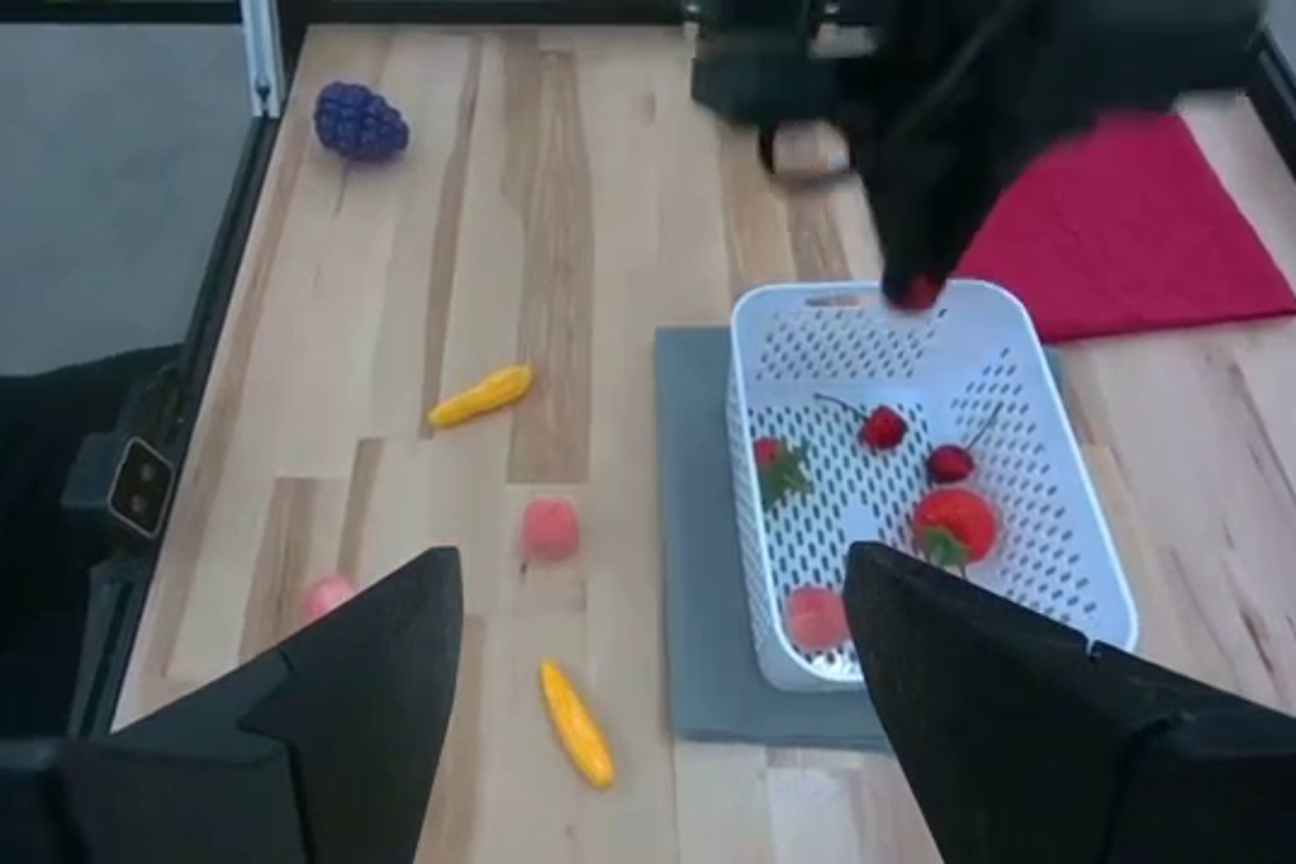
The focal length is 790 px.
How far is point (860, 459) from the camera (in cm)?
43.9
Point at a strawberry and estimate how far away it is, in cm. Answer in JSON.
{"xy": [952, 517], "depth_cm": 39.0}
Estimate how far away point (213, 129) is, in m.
1.730
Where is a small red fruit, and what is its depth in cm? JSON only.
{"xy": [816, 611], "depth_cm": 37.4}
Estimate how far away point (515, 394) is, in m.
0.460
